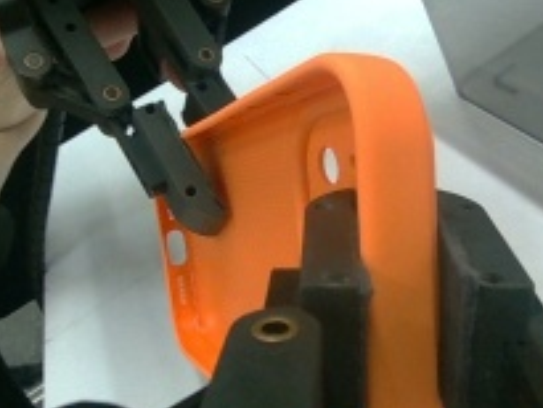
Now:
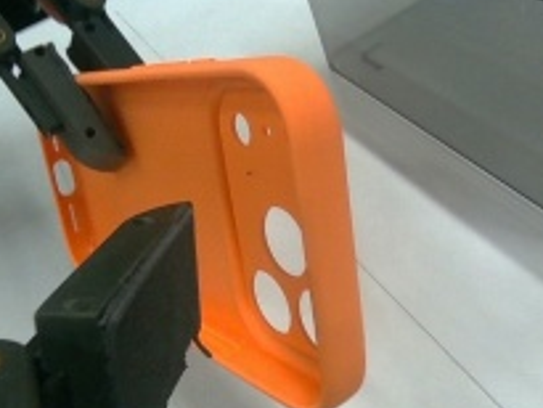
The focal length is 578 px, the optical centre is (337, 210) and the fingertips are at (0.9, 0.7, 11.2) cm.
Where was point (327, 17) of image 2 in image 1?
[453, 41]
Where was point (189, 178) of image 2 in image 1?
[281, 233]
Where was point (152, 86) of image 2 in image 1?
[244, 124]
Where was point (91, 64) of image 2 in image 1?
[197, 118]
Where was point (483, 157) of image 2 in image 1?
out of view
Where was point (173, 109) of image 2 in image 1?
[264, 150]
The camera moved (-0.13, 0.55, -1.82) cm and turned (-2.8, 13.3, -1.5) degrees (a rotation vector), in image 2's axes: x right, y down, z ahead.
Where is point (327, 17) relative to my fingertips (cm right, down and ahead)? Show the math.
Match in image 1: (453, 41)
Lens distortion: small
Without the rotation = (453, 41) rotated by (2.8, -13.3, 1.5) degrees = (323, 15)
Shift in x = 323 - 327 = -4 px, too small to triangulate
Estimated depth ≈ 30.7 cm
Right of the camera = (x - centre x) * depth / focal length = (327 - 337) * 30.7 / 578 = -0.5 cm
Down from the camera = (y - centre y) * depth / focal length = (17 - 210) * 30.7 / 578 = -10.3 cm
From the fingertips = (right, down, depth) - fingertips = (-0.5, -10.3, 30.7) - (0.9, 0.7, 11.2) = (-1.4, -11.0, 19.5) cm
Between the fingers? no
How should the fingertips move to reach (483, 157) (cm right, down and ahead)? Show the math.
Match in image 1: out of view, so can't triangulate
Estimated depth ≈ 25.9 cm
Right of the camera = (x - centre x) * depth / focal length = (483 - 337) * 25.9 / 578 = 6.5 cm
Down from the camera = (y - centre y) * depth / focal length = (157 - 210) * 25.9 / 578 = -2.4 cm
From the fingertips = (right, down, depth) - fingertips = (6.5, -2.4, 25.9) - (0.9, 0.7, 11.2) = (5.6, -3.1, 14.7) cm
Between the fingers? no
